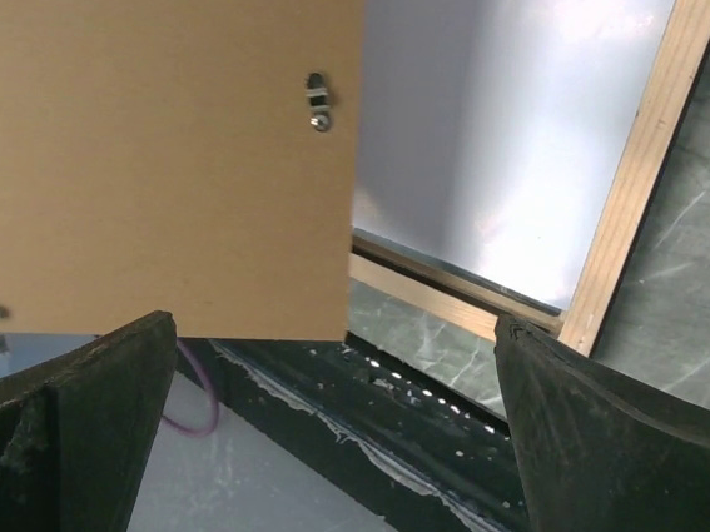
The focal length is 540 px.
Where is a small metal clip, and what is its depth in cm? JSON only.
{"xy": [316, 80], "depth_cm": 20.8}
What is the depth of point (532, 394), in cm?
11.6
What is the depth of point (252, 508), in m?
0.478
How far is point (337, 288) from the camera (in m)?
0.243
